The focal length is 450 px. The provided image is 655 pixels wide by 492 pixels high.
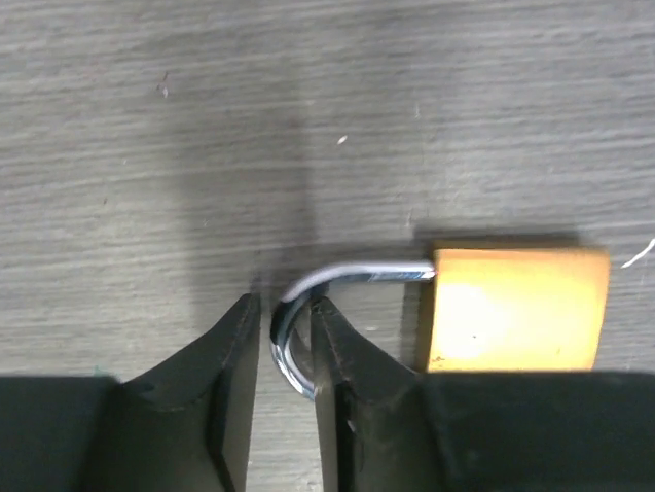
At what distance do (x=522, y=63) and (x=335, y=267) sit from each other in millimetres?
79

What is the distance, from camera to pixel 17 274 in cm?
14.2

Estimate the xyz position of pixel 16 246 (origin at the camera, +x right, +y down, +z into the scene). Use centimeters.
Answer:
(-10.3, 0.0, 13.9)

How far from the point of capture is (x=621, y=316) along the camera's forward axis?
15.6 centimetres

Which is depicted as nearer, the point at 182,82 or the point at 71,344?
the point at 182,82

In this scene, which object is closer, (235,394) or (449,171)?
(235,394)

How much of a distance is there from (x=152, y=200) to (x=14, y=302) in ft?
0.21

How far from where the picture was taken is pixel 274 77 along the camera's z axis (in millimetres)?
126

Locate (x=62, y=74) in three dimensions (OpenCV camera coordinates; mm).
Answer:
(-77, -50, 123)

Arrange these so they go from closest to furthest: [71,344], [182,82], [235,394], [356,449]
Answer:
[356,449]
[235,394]
[182,82]
[71,344]

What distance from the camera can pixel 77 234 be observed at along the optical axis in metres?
0.14

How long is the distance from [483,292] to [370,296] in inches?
1.42

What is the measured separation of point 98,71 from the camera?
4.86 inches

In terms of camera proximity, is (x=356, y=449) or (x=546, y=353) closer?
(x=356, y=449)

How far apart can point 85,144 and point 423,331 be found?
0.12m

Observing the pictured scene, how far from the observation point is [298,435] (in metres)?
0.17

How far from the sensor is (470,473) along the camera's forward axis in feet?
0.11

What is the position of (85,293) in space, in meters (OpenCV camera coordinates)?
(-0.083, 0.016, 0.145)

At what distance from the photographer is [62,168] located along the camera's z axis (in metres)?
0.13

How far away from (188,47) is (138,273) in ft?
0.24

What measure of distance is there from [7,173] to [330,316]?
11.0 cm

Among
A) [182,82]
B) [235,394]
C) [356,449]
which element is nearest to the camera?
[356,449]

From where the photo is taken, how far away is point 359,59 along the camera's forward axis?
126mm
